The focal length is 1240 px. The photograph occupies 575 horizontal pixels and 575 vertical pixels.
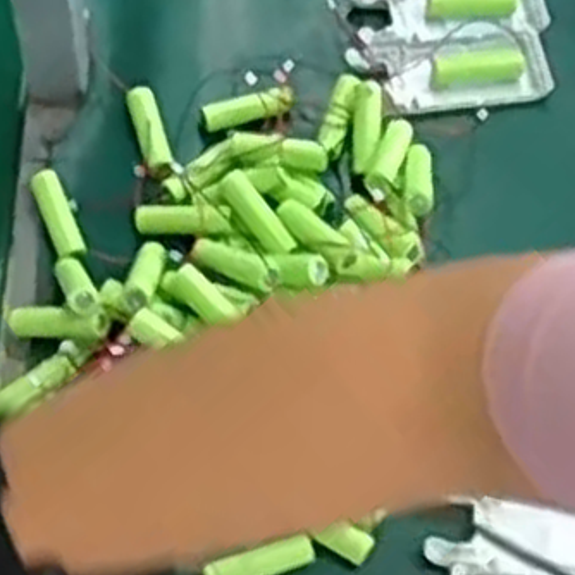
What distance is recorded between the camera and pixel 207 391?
1.187 ft

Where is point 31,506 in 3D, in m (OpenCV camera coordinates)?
(-0.076, 0.065, 0.364)

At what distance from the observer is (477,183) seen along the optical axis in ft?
2.185

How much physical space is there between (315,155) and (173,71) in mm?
113

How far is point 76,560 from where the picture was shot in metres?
0.368

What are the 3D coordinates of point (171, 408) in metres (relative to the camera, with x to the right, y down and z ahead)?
(-0.034, 0.036, 0.364)

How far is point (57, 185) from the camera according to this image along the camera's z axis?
0.630m

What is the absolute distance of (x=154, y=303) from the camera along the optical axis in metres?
0.581

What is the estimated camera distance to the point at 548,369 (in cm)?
30.0

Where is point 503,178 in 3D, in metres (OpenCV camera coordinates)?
(0.115, -0.058, 0.671)

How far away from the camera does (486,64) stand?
691 mm

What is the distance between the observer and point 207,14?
0.715 meters

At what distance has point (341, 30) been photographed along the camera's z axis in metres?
0.713
